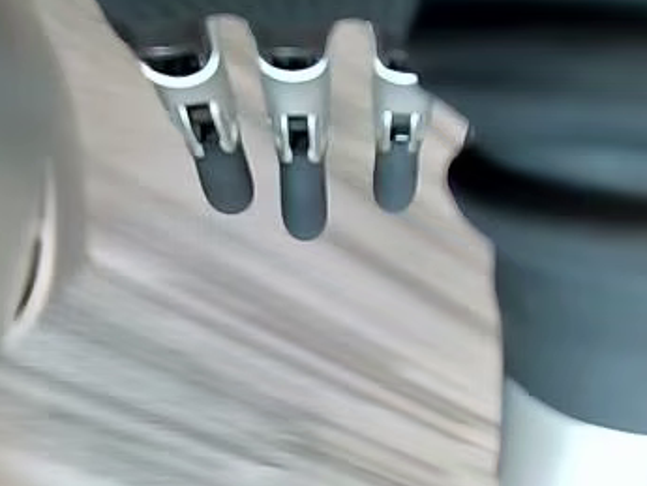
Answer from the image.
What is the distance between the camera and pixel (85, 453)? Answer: 54.2 cm
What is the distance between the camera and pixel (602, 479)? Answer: 10.8 cm
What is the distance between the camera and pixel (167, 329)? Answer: 58.3 cm
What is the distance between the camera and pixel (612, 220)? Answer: 6.0 cm
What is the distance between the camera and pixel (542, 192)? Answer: 6.3 cm
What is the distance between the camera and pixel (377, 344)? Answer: 67.7 cm
